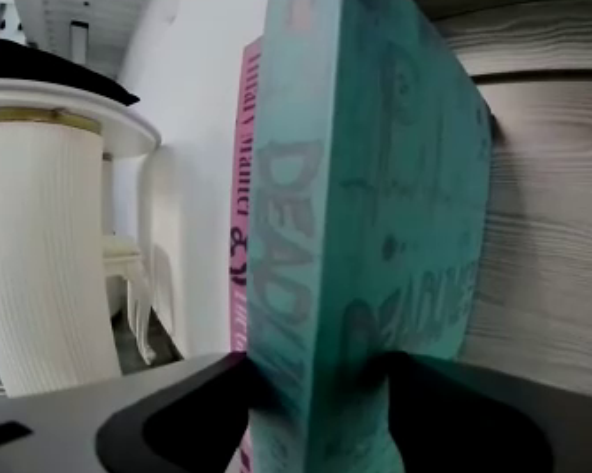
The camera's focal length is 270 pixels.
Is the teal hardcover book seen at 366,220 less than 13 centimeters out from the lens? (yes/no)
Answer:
yes
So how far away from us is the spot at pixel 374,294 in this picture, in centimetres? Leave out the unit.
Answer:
7.9
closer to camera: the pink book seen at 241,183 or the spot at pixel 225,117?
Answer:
pink book seen at 241,183
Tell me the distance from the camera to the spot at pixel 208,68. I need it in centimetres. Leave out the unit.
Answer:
56.2
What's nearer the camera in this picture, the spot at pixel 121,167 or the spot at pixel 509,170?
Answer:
spot at pixel 509,170
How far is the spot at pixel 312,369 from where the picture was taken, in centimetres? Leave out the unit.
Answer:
6.9
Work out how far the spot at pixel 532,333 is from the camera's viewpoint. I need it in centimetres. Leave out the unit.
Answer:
14.6
